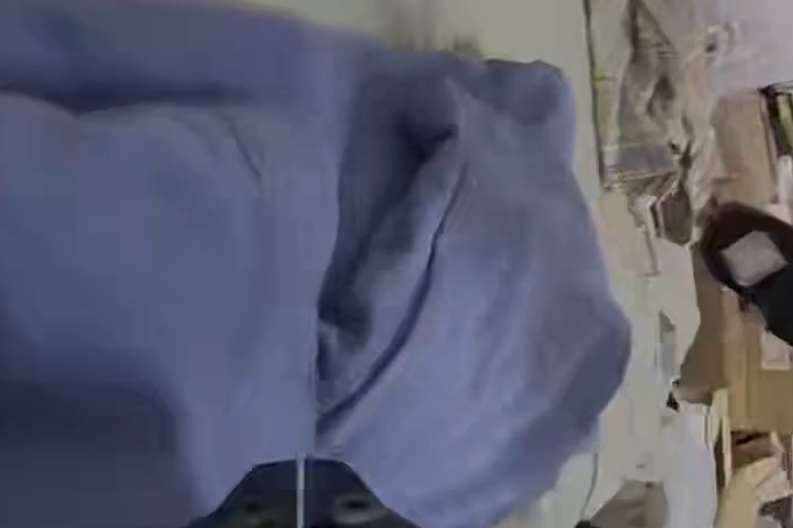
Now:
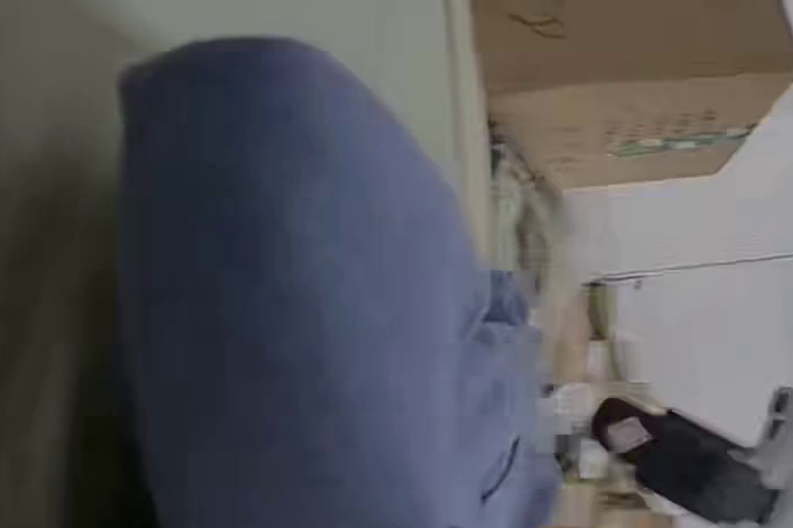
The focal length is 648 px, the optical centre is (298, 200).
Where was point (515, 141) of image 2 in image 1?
out of view
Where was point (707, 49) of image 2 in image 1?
out of view
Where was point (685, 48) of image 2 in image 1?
out of view
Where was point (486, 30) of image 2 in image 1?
out of view
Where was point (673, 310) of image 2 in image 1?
out of view
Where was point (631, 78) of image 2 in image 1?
out of view
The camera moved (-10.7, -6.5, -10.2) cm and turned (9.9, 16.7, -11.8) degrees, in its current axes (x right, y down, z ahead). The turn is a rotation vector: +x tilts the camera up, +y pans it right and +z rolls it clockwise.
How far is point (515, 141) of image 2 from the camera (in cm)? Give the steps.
Same point in image 1: out of view, so can't triangulate
Depth ≈ 95.4 cm
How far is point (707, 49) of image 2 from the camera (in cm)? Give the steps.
Same point in image 1: out of view, so can't triangulate
Depth ≈ 79.5 cm
